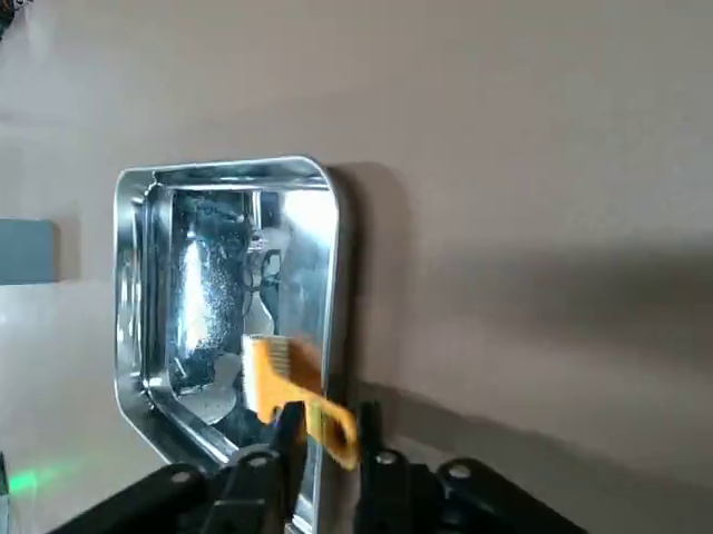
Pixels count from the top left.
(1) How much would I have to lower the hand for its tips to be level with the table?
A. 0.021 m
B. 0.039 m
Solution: B. 0.039 m
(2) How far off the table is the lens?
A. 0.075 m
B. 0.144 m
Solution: B. 0.144 m
